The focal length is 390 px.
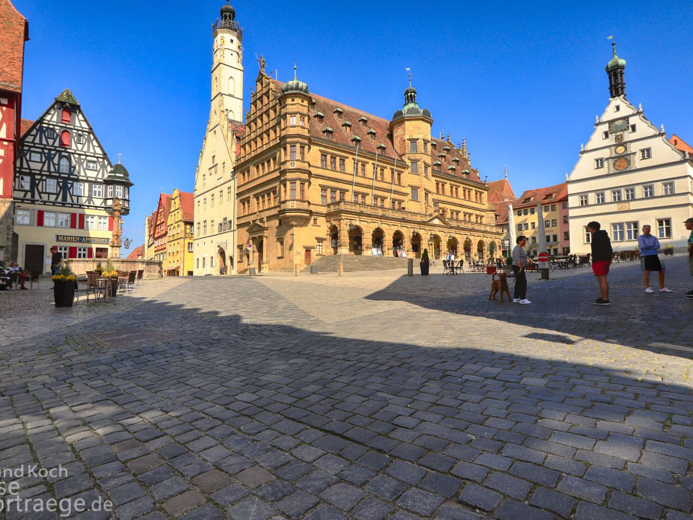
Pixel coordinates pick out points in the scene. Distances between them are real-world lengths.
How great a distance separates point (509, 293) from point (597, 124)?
4740 centimetres

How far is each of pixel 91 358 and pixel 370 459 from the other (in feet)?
15.9

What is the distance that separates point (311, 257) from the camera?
125ft

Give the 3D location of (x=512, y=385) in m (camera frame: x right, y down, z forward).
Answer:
(1.67, 1.27, 4.06)

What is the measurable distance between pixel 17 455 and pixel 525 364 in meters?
5.00

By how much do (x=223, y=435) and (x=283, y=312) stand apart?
24.7 feet

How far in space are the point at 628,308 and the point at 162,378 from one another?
9.38 m

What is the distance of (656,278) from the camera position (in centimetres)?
1474

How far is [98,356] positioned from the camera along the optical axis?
561 centimetres

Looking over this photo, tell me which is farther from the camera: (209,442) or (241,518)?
(209,442)

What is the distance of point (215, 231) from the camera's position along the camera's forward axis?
50287mm

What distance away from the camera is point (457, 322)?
814 centimetres

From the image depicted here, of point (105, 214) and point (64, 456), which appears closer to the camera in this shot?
point (64, 456)

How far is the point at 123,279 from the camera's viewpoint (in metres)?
19.0

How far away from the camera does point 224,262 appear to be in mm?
48195

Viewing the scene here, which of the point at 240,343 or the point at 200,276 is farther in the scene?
the point at 200,276

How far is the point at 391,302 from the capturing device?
12.0 m

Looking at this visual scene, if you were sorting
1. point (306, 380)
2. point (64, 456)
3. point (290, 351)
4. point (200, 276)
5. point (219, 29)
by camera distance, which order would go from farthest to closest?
point (219, 29), point (200, 276), point (290, 351), point (306, 380), point (64, 456)

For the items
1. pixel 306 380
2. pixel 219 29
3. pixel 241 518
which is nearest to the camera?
pixel 241 518

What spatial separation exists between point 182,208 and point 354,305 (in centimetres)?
6036

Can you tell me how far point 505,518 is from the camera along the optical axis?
1967 mm

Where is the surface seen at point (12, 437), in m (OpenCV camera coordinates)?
(-2.60, 1.38, 2.90)

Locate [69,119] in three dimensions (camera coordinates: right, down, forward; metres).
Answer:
(-26.09, -13.21, 35.16)
